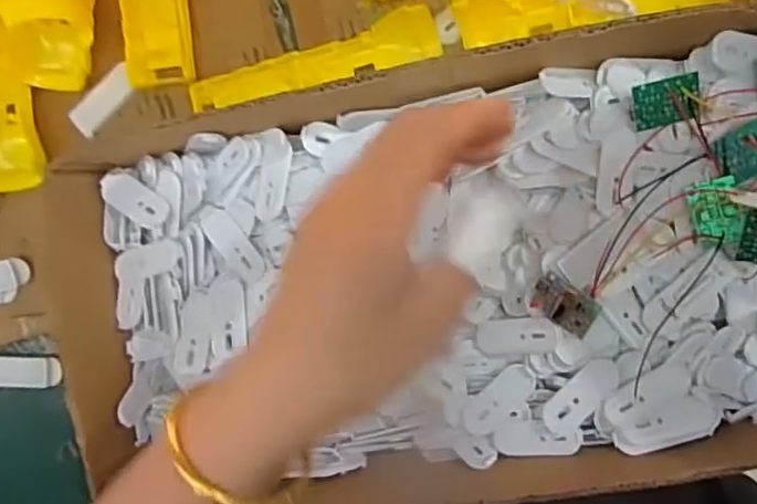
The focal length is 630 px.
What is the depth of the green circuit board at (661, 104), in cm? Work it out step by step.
Opposite edges: (631, 110), (698, 93)
Real size ≈ 3.6 cm
Size in the image = √((698 − 631)² + (110 − 93)²) = 69 px
Depth = focal length × real size ÷ size in the image = 630 × 3.6 ÷ 69 = 32.9 cm
